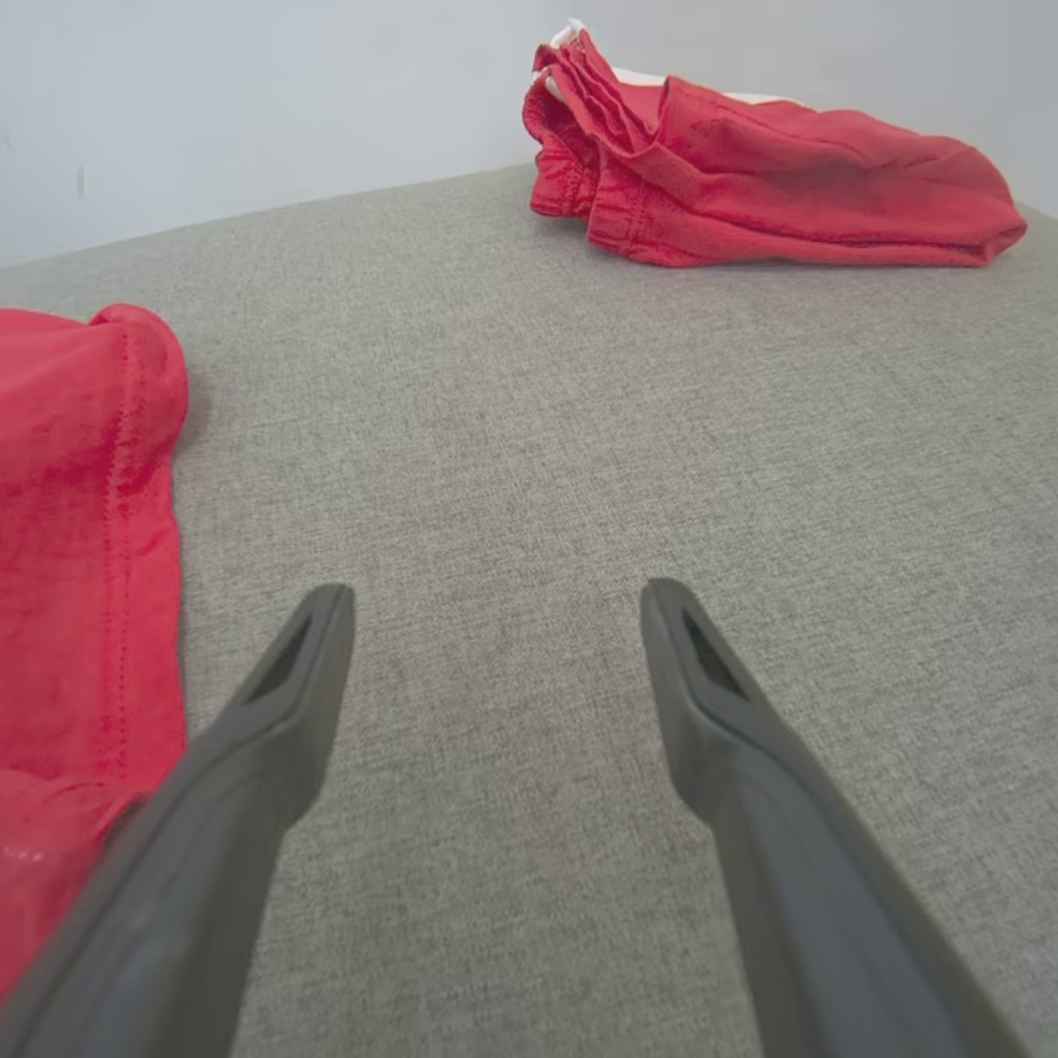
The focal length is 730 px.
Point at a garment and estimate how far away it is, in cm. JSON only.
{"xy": [707, 178], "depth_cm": 24.5}
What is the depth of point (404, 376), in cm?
22.4
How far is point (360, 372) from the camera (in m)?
0.227
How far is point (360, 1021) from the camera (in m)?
0.113
